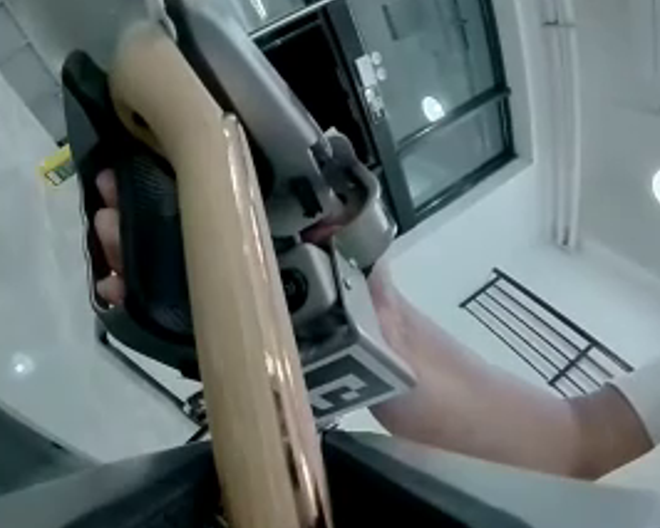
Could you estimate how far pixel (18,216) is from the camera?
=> About 0.43 m from the camera.
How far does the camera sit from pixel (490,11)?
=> 3.56 m or so.
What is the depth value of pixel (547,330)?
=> I'd say 4.18 m.
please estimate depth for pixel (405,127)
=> 3.89 m.
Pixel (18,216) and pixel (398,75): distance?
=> Around 3.80 m, point to point.
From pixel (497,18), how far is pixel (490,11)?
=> Best guess: 0.12 m.
